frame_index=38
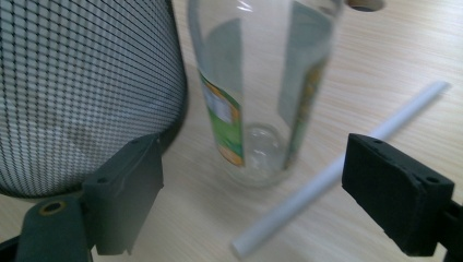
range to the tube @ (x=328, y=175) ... 19 cm
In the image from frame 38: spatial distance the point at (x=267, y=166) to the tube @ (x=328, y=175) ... 5 cm
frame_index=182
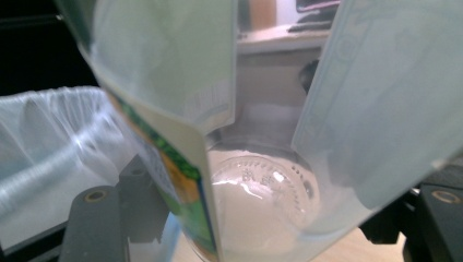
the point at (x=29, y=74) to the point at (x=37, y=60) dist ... 8 cm
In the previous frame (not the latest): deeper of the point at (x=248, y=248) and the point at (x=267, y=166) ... The point at (x=267, y=166)
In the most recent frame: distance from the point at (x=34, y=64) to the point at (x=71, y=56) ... 19 cm
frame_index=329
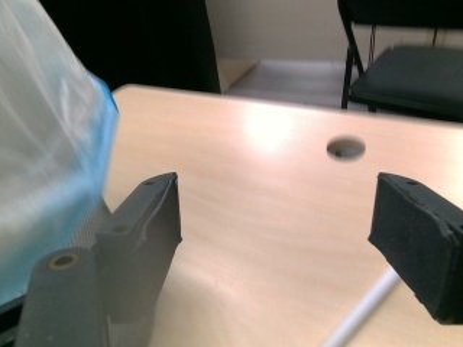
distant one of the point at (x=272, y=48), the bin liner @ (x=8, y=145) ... The point at (x=272, y=48)
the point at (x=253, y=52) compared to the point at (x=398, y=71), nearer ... The point at (x=398, y=71)
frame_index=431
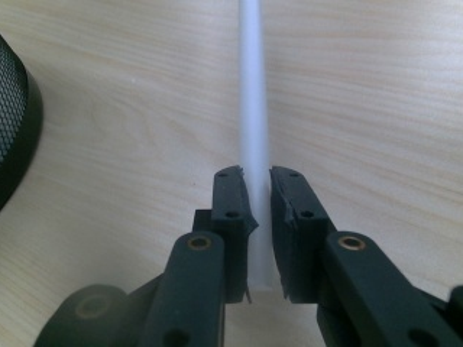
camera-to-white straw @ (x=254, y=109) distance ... 14 cm
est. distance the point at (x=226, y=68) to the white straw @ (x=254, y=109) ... 8 cm
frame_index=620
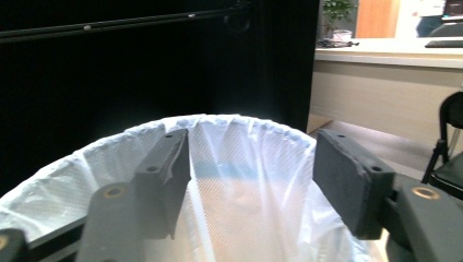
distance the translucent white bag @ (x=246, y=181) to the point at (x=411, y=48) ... 155 cm
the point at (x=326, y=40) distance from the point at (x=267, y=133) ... 187 cm
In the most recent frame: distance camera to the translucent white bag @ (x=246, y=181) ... 27 cm
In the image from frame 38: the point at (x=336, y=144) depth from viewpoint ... 20 cm
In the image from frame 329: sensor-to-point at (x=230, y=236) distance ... 35 cm
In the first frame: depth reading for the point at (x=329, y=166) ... 19 cm
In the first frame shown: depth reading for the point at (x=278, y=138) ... 21 cm
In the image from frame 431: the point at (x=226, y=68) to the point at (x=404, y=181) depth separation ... 5 cm
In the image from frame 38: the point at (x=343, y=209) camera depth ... 17 cm
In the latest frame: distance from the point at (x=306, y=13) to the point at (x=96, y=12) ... 109 cm
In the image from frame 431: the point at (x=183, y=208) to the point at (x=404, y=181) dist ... 11 cm
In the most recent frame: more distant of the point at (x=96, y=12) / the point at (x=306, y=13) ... The point at (x=306, y=13)
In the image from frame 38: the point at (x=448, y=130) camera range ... 20 cm
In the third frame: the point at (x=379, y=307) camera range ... 26 cm
